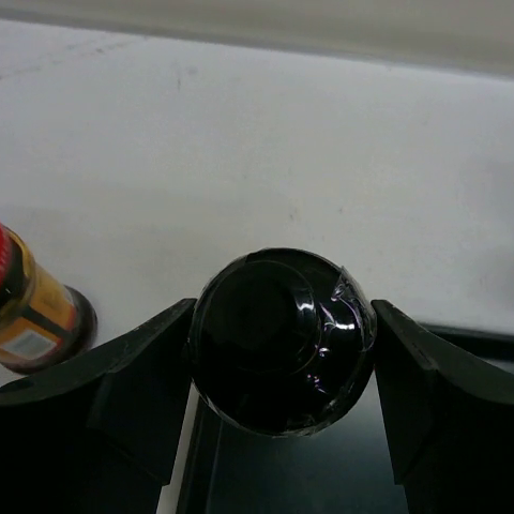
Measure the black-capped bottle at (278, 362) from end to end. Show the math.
Real size: about 5.7 cm
Edges: (270, 434), (293, 250)
Size in the image = sqrt((293 - 270)^2 + (434 - 250)^2) = 185 px
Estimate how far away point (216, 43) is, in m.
0.462
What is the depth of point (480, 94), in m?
0.456
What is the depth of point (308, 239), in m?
0.360
